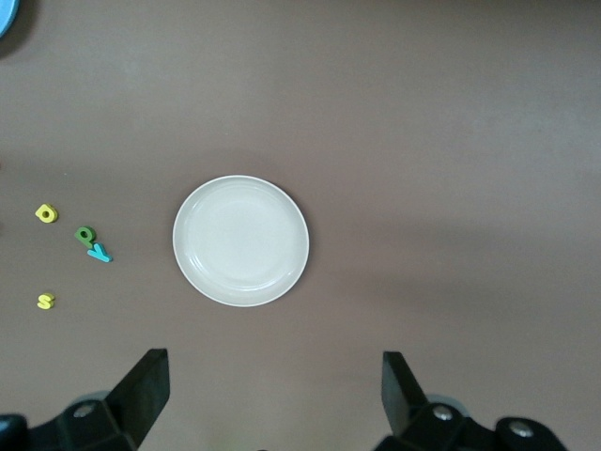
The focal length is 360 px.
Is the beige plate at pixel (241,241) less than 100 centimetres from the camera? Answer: yes
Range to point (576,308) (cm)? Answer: It's roughly 55.9 centimetres from the lens.
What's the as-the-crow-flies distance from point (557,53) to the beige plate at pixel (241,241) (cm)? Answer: About 50.2 centimetres.
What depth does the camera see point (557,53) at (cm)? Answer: I'd estimate 47.8 centimetres.
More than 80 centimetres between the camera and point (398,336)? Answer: no
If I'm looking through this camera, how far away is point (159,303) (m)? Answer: I'd estimate 0.580 metres.
